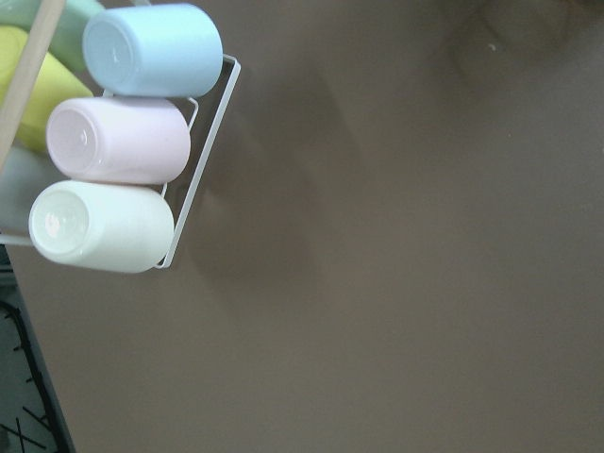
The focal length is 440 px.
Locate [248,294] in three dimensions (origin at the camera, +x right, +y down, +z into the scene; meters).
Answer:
(-0.050, 0.061, 0.407)

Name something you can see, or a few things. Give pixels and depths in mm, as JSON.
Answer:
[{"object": "cup rack", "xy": [213, 132], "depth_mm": 415}]

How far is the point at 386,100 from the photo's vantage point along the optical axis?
41.1 centimetres

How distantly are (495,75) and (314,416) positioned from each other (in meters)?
0.356

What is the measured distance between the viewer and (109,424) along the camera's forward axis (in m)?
0.406

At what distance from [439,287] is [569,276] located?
11.7 cm

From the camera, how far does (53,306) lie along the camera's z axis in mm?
415

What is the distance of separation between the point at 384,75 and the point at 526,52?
13.3 cm

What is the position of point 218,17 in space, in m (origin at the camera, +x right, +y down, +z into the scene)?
(-0.081, -0.205, 0.424)

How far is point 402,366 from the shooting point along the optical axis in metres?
0.396

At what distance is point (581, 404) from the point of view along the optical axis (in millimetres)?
388

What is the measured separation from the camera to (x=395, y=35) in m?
0.414

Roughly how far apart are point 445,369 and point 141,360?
279 millimetres

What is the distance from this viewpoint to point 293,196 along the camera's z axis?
410 mm

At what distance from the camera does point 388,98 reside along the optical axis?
41.1 centimetres
